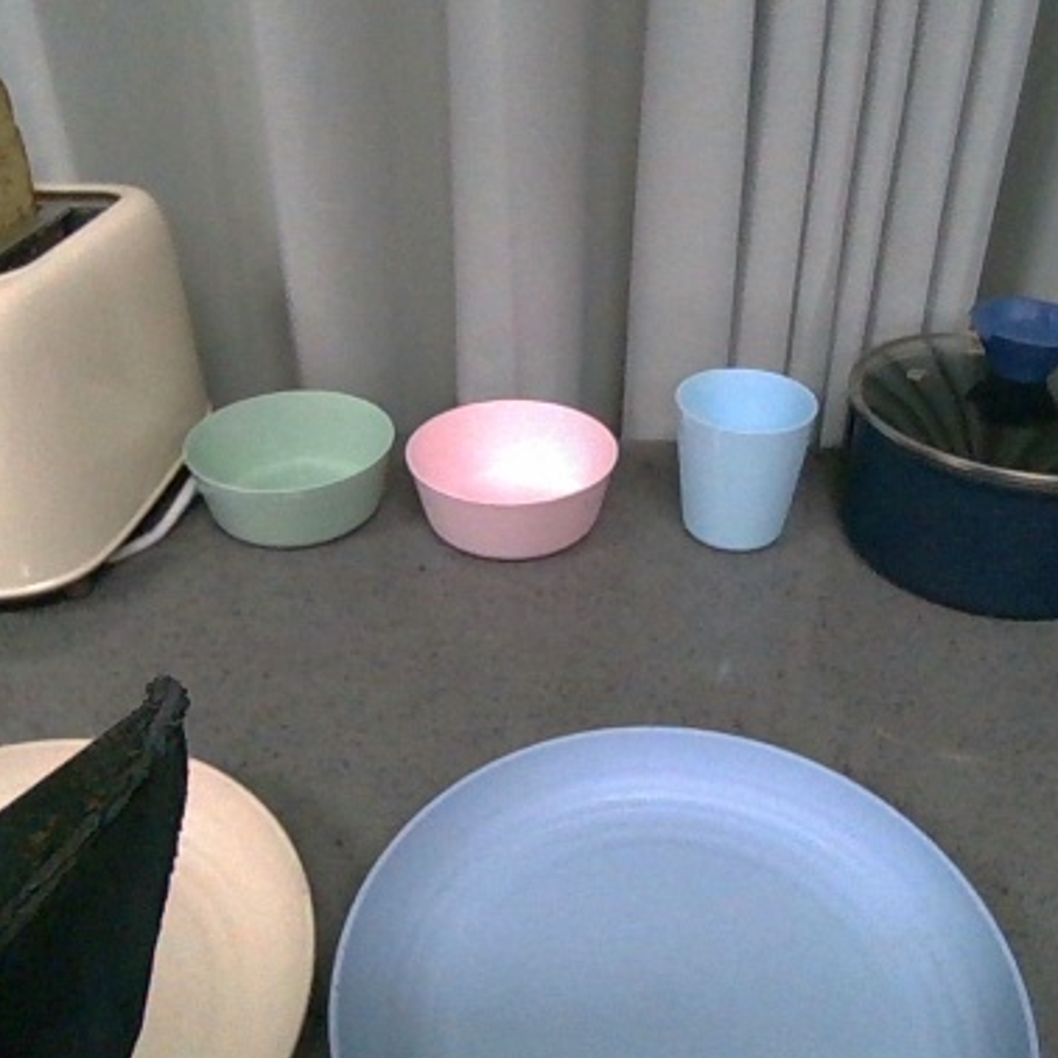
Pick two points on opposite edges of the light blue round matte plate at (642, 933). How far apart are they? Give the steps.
True size ~ 22.2 cm
Edges: (345, 934), (1000, 934)
Size in the image = 1000 - 345 = 655 px
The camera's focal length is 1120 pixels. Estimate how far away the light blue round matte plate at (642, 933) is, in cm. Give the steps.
Depth = focal length * true size / size in the image = 1120 * 22.2 / 655 = 38.0 cm
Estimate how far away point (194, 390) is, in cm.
67.9
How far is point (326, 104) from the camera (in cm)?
62.6
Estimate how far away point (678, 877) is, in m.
0.423
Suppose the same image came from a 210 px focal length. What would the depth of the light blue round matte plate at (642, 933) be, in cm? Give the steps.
Depth = focal length * true size / size in the image = 210 * 22.2 / 655 = 7.1 cm
